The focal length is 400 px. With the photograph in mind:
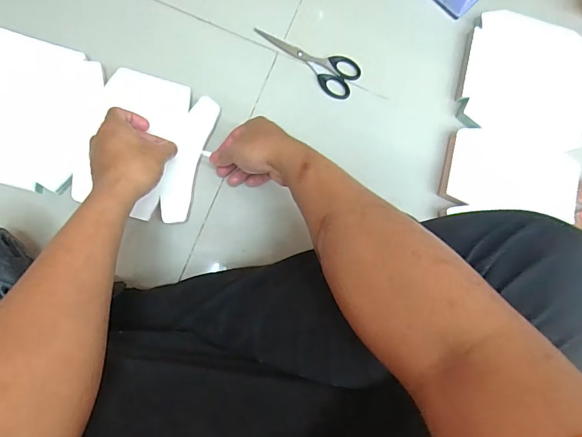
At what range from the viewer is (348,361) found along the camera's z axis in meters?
0.36

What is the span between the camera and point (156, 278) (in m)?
0.49

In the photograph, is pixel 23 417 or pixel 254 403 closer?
pixel 23 417

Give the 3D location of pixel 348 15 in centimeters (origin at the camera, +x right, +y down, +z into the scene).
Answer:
(8.1, -28.7, 57.8)

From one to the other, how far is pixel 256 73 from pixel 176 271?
0.29 m

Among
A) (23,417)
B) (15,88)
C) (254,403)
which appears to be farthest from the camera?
(15,88)

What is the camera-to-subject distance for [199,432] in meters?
0.34

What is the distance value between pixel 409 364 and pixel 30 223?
18.68 inches

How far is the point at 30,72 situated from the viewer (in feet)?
1.60

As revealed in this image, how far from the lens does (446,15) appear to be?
59.3 centimetres

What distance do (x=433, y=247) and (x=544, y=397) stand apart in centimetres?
10.7

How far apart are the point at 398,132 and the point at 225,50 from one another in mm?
264

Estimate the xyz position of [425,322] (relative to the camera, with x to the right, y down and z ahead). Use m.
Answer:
(0.082, 0.063, 0.252)

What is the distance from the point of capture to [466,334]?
0.24m

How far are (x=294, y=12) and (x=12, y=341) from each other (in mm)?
524

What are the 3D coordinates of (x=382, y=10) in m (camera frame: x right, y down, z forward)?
(0.130, -0.296, 0.583)

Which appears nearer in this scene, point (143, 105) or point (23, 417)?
point (23, 417)

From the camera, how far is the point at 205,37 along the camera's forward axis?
21.90 inches

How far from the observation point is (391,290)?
10.57 inches

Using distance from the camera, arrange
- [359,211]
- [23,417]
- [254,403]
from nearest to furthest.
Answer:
1. [23,417]
2. [359,211]
3. [254,403]

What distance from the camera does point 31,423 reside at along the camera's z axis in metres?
0.23

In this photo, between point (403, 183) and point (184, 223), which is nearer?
point (184, 223)

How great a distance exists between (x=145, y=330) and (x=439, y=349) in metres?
0.27
